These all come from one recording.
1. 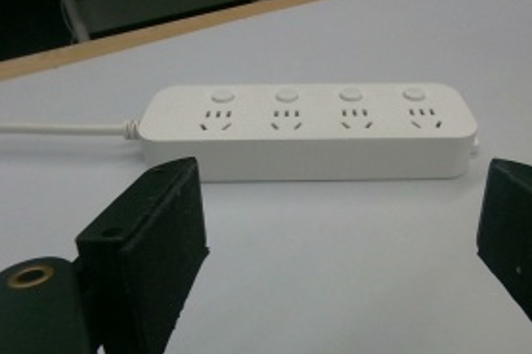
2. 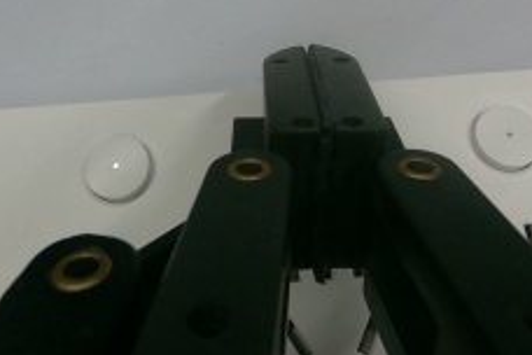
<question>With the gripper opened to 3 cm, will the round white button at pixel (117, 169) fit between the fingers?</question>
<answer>yes</answer>
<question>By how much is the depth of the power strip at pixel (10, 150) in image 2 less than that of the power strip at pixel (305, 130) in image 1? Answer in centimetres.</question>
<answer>13.5 cm</answer>
